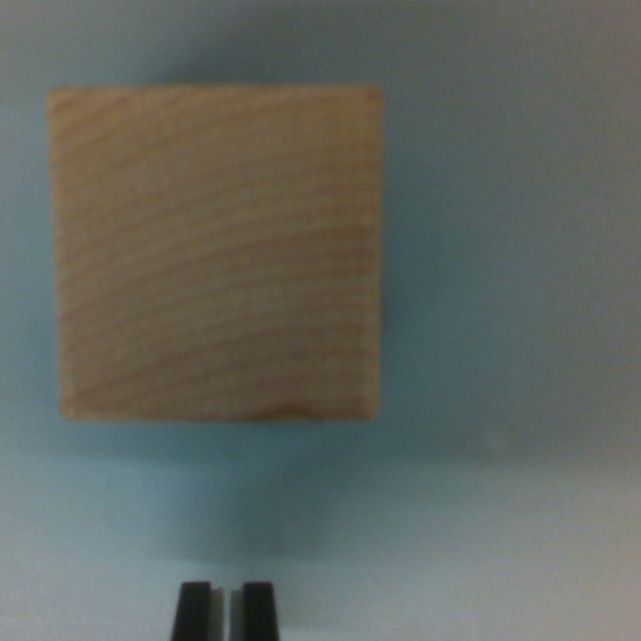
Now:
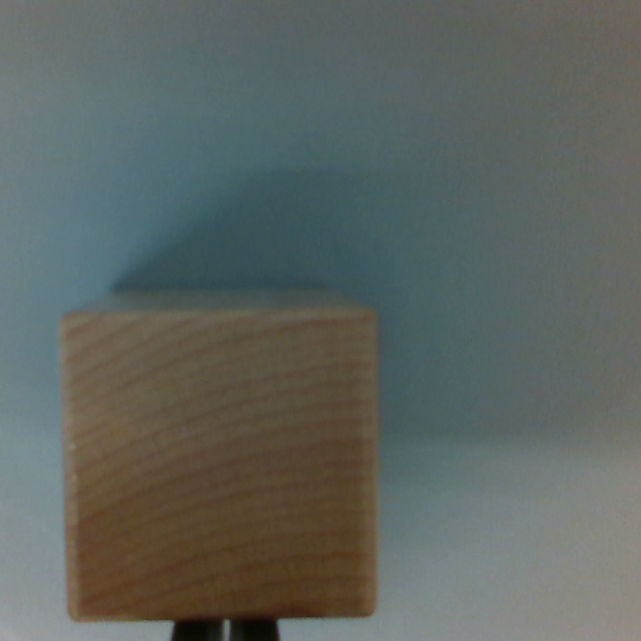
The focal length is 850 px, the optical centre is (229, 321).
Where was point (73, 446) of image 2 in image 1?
moved
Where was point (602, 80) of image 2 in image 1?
out of view
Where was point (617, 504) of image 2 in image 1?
[638, 180]
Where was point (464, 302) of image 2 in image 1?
out of view
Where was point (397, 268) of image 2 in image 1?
out of view
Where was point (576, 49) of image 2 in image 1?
out of view
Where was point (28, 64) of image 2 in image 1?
out of view
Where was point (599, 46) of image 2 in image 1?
out of view
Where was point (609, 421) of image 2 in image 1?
[630, 86]
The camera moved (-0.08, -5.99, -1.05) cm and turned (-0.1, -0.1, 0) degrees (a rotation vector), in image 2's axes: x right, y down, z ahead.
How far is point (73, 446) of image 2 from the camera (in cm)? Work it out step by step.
Same point in image 1: it moved, so can't triangulate
Depth by eye ≈ 11.3 cm
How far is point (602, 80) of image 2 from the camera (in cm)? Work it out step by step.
Same point in image 1: out of view, so can't triangulate
Depth by eye ≈ 15.3 cm
